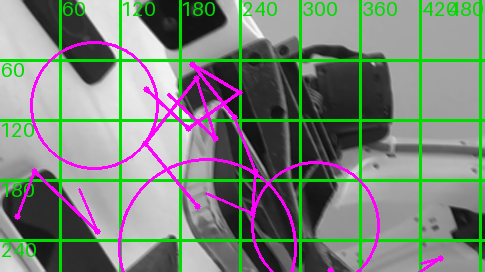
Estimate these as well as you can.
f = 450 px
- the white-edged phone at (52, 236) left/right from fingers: 164 mm left
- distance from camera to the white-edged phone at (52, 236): 386 mm
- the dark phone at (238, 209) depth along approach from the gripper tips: 8 mm
